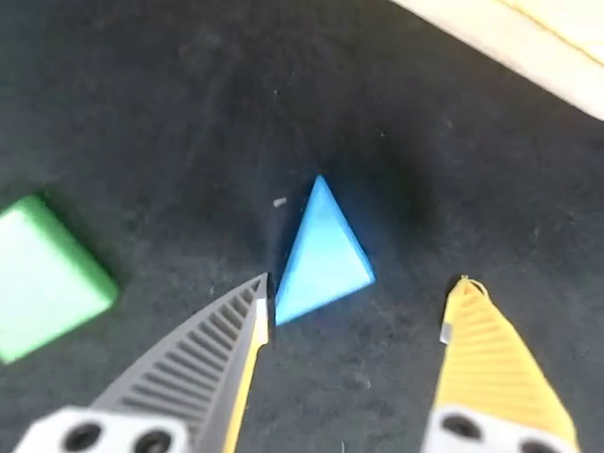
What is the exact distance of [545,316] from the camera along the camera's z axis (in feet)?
0.48

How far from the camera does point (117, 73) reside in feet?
0.34

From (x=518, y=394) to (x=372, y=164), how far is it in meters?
0.06

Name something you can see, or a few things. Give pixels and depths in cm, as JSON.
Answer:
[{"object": "light blue triangle", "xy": [323, 256], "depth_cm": 12.2}, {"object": "green block", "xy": [42, 274], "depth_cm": 11.5}]

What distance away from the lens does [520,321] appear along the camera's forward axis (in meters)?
0.15

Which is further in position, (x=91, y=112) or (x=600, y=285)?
(x=600, y=285)

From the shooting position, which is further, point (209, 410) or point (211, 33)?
point (211, 33)

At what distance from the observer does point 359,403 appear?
0.16 meters

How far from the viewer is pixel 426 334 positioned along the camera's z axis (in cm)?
14.5

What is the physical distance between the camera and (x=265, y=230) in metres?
0.12

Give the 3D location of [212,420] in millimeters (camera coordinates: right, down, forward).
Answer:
(-15, 37, 80)

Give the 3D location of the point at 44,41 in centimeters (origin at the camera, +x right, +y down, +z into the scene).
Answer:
(-5.7, -4.2, 10.0)

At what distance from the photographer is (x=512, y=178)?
124 mm

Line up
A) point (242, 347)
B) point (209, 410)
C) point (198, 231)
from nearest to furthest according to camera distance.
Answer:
point (209, 410), point (242, 347), point (198, 231)

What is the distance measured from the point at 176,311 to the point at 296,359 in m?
0.04

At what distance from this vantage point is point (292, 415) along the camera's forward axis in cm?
15.8

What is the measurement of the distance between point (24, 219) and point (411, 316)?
0.12 meters

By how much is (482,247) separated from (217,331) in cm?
8.5
